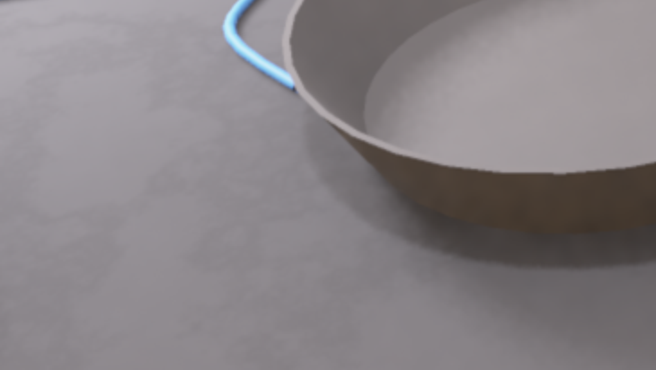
Question: Given 90 cm, is the pan seen at x=597, y=35 nearer the camera than that?
Answer: yes

Question: The surface at x=579, y=24 or the surface at x=340, y=229, farther from camera?
Answer: the surface at x=579, y=24

Question: For this photo, is the surface at x=531, y=35 or the surface at x=520, y=214 closer to the camera?
Answer: the surface at x=520, y=214

Question: how far away is the pan seen at x=597, y=35 from the surface at x=520, y=214
Give it in cm.
Answer: 14.4 cm

